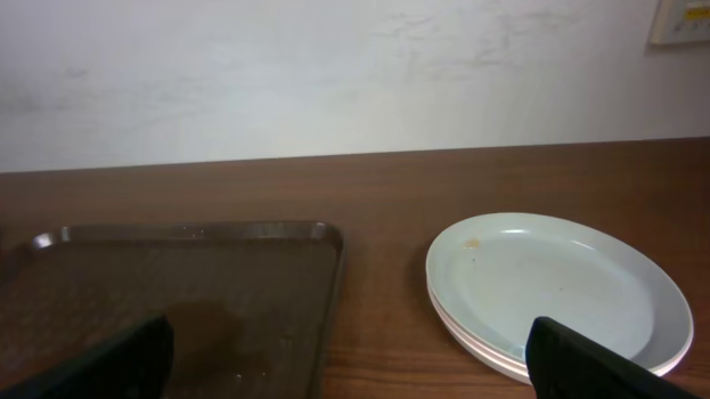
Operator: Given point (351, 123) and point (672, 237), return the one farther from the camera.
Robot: Point (351, 123).
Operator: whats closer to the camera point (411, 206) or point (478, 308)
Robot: Point (478, 308).
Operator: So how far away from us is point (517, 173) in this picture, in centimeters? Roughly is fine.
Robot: 52 cm.
